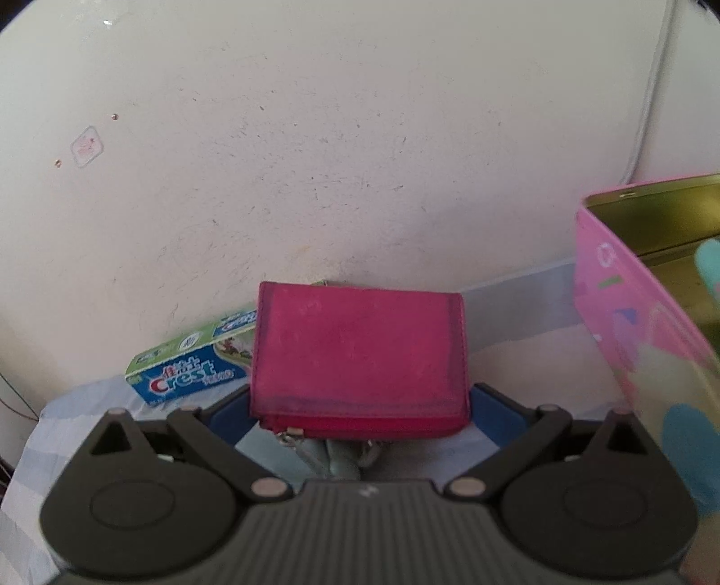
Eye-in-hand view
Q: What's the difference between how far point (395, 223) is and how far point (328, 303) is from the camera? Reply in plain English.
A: The extra depth of point (395, 223) over point (328, 303) is 8.9 cm.
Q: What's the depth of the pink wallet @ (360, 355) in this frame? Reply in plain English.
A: The image puts the pink wallet @ (360, 355) at a depth of 12.0 cm.
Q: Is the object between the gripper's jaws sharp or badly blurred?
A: fairly sharp
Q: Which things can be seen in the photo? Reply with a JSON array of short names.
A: ["pink wallet", "Crest box", "pink tin with gold-coloured inside", "white wall", "small sticker", "black gripper"]
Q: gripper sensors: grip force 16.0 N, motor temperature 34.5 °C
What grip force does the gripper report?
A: 16.0 N
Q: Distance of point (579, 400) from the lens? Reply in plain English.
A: In camera coordinates, point (579, 400) has a depth of 13.8 cm.
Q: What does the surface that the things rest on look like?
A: pale with wide bluish-grey stripes
